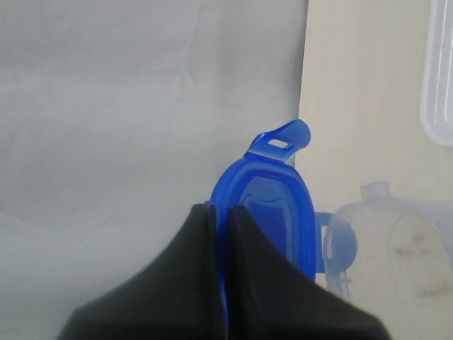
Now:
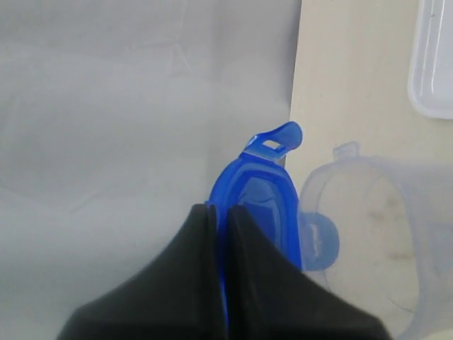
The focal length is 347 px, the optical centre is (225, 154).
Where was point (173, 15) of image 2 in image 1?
[180, 42]
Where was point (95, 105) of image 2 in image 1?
[102, 131]
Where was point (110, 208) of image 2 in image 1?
[116, 235]
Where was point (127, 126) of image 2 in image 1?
[133, 152]
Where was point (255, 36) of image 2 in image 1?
[261, 61]
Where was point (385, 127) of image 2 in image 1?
[397, 154]
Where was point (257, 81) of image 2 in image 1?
[263, 105]
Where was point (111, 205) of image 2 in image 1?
[116, 232]
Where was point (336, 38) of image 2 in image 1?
[343, 64]
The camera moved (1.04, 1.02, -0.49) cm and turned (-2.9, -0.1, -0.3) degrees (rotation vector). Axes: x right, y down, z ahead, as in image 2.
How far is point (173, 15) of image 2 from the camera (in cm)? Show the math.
Same point in image 1: (180, 42)
Lens distortion: small
Without the rotation = (180, 42) rotated by (2.9, 0.1, 0.3) degrees = (180, 22)
Parallax in x = 180 - 173 = 7 px, too small to triangulate
Depth by eye ≈ 46.0 cm
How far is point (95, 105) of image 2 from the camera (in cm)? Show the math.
Same point in image 1: (102, 131)
Lens distortion: small
Without the rotation = (102, 131) rotated by (2.9, 0.1, 0.3) degrees = (102, 113)
Parallax in y = 113 - 105 = 8 px, too small to triangulate
Depth by eye ≈ 44.3 cm
